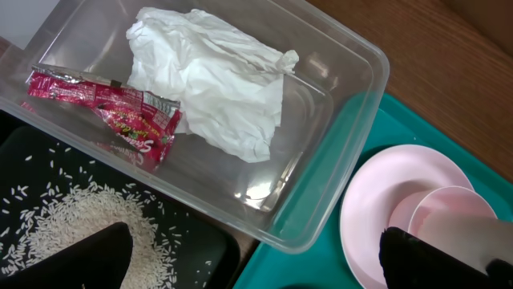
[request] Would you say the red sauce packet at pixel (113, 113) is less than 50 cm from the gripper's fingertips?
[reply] Yes.
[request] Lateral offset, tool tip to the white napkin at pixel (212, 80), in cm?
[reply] Left: 4.6 cm.
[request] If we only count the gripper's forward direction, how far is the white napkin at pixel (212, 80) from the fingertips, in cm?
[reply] Approximately 20.4 cm.
